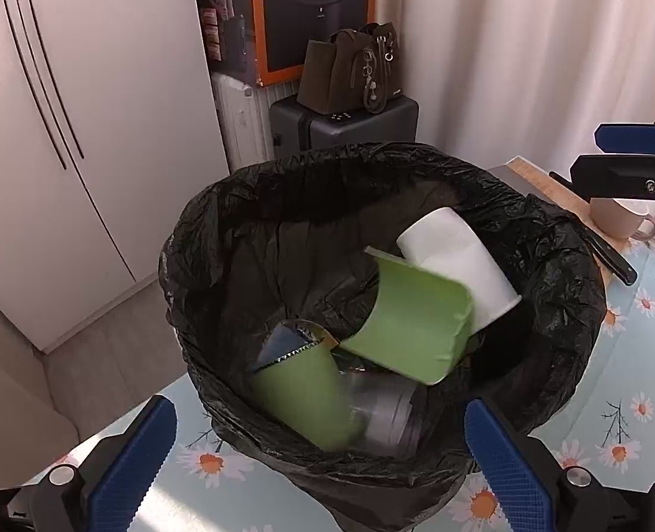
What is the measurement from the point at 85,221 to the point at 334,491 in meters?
1.199

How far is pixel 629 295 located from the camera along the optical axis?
40.4 centimetres

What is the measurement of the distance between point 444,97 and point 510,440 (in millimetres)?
1095

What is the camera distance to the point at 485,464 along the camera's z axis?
0.292ft

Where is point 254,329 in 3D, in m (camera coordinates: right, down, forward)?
(-0.064, 0.055, 0.315)

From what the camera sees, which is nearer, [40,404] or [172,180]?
[40,404]

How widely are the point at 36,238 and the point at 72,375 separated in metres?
0.529

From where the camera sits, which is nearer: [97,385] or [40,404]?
[40,404]

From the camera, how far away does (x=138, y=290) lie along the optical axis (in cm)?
133.3

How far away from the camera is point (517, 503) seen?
6.8 centimetres

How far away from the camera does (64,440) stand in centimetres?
83.6

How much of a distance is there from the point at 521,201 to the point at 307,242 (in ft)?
0.600

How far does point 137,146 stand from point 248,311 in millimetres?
977

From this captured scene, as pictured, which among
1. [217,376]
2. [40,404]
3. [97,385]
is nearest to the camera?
[217,376]

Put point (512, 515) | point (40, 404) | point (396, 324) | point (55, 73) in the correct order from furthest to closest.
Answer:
1. point (40, 404)
2. point (55, 73)
3. point (396, 324)
4. point (512, 515)

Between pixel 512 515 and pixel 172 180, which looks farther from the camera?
pixel 172 180

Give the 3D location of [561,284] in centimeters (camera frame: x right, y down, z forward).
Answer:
(13.6, 0.8, 18.3)

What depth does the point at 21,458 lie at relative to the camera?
1.826ft

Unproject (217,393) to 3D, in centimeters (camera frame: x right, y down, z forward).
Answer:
(-4.7, 5.4, 14.7)

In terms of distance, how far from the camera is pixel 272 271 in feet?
1.037

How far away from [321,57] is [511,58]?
0.481 metres

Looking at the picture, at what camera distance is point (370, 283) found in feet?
1.199

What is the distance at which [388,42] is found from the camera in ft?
2.829
